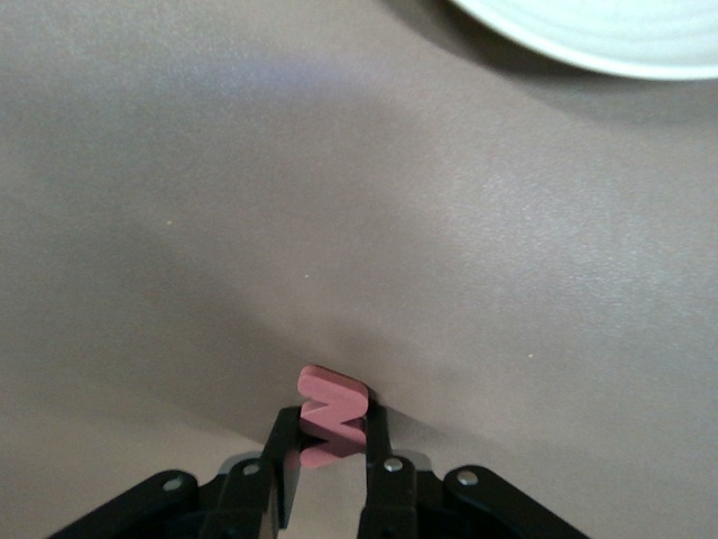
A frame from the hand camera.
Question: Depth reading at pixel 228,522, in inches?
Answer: 3.5

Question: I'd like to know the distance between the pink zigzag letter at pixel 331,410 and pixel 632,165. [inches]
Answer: 5.0

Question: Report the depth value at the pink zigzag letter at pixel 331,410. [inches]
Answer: 5.8

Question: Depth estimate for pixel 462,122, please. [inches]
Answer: 5.3

